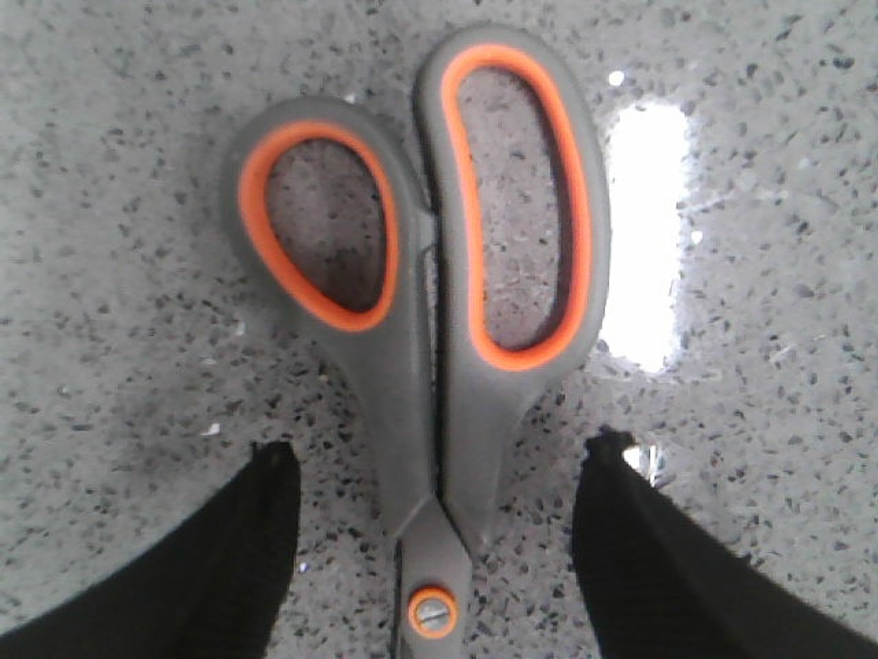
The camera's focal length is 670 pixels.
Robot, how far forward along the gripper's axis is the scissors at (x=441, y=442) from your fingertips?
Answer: 0.027 m or so.
